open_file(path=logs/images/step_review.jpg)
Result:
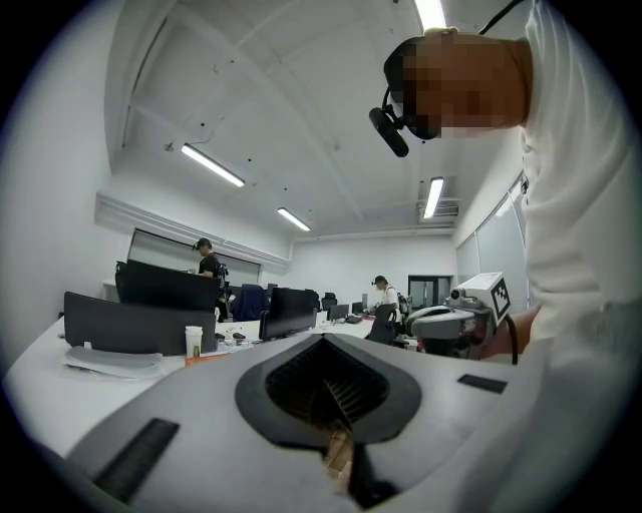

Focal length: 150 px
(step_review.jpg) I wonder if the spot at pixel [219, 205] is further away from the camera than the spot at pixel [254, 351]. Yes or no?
Yes
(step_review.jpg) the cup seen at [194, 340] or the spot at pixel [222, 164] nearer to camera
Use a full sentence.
Measured from the camera, the closer of the cup seen at [194, 340] and the spot at pixel [222, 164] is the cup seen at [194, 340].
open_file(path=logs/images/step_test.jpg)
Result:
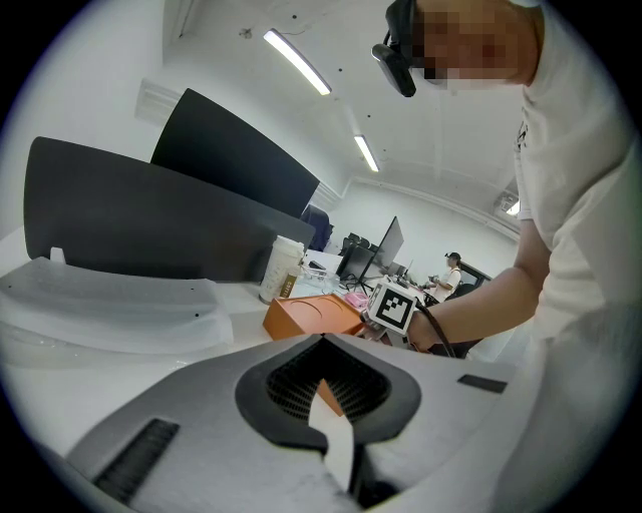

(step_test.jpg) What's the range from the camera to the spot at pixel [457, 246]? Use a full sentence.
From where the picture was taken, the spot at pixel [457, 246] is about 2.93 m away.
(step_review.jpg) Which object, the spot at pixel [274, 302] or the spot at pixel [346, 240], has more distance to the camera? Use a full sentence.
Measured from the camera, the farther of the spot at pixel [274, 302] and the spot at pixel [346, 240] is the spot at pixel [346, 240].
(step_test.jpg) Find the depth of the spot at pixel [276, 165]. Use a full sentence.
The depth of the spot at pixel [276, 165] is 0.50 m.
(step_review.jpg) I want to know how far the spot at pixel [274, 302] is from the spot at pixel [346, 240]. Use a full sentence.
As the crow flies, the spot at pixel [274, 302] to the spot at pixel [346, 240] is 3.87 m.
